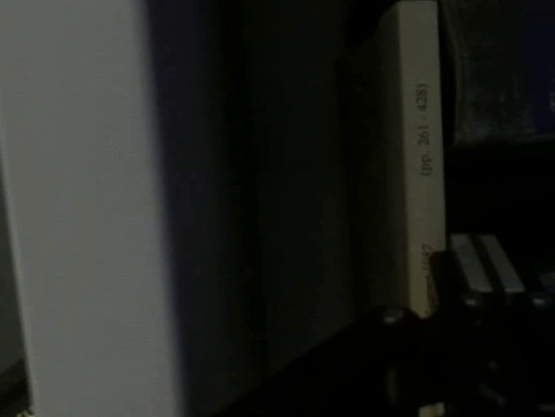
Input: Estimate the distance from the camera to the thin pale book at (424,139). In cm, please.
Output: 15.9 cm.
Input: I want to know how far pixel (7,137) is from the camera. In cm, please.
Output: 10.1 cm.
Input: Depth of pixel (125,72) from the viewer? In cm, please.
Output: 10.0 cm.
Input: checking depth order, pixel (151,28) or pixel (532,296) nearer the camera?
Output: Pixel (151,28).
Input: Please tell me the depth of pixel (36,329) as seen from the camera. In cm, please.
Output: 10.7 cm.
